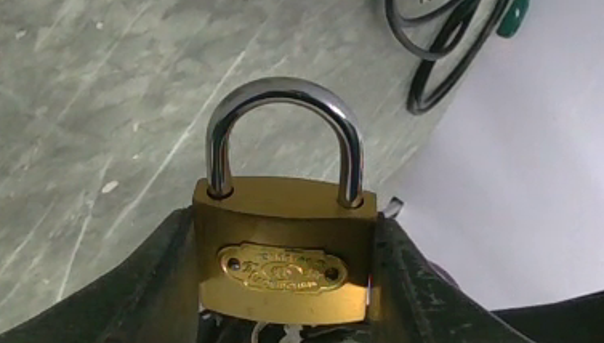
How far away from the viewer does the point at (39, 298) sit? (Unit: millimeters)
Estimated at 286 millimeters.
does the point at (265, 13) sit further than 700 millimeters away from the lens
no
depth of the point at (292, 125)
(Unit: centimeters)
40.0 centimeters from the camera.
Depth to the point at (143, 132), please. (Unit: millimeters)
About 274 millimeters from the camera.
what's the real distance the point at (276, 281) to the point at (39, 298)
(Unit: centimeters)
About 17.9 centimeters.
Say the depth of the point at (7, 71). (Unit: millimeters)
That's 197 millimeters.
